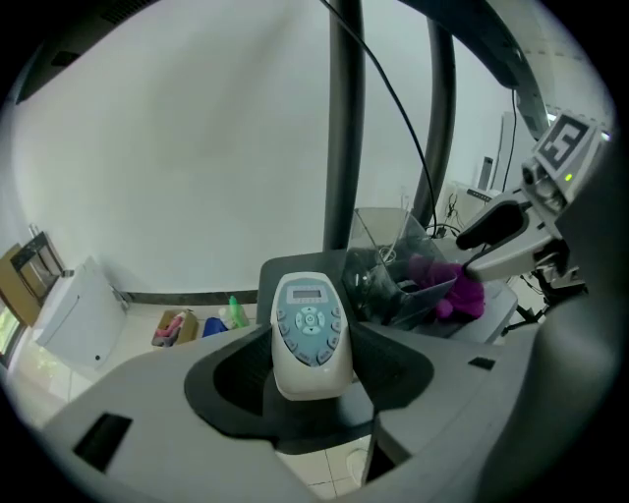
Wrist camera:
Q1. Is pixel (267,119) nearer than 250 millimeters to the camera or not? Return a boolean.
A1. False

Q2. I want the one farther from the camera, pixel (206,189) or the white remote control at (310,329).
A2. Pixel (206,189)

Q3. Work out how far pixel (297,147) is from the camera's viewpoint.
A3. About 491 millimeters

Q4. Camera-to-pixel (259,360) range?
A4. About 70 millimeters

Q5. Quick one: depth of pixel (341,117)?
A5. About 158 millimeters

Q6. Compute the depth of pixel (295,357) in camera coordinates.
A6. About 72 millimeters

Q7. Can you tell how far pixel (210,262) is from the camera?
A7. About 687 millimeters

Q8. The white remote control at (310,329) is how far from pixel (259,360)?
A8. About 34 millimeters

